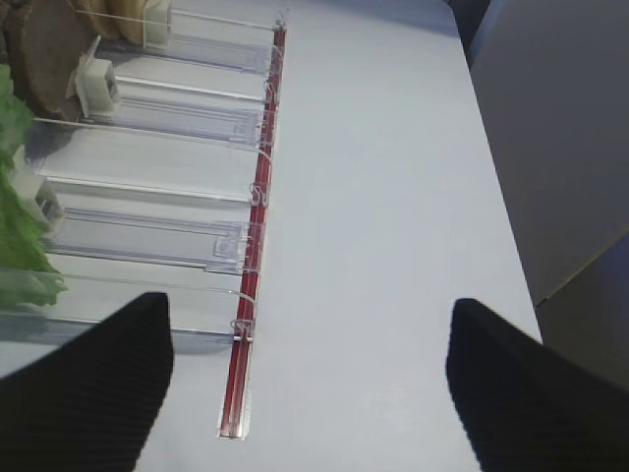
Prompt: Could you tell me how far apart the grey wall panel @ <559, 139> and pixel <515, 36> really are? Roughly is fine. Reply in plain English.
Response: Looks like 191 mm.

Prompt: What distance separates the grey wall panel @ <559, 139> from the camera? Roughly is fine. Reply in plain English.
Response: The depth is 670 mm.

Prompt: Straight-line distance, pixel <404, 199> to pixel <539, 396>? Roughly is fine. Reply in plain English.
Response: ~312 mm

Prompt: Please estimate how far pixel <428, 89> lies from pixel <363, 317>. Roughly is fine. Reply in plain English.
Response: Looks like 263 mm.

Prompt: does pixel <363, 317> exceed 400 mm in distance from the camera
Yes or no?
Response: No

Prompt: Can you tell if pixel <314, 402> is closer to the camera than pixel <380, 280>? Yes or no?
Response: Yes

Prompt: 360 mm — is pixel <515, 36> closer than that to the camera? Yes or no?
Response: No

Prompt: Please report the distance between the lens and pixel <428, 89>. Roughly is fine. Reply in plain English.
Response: About 477 mm from the camera.

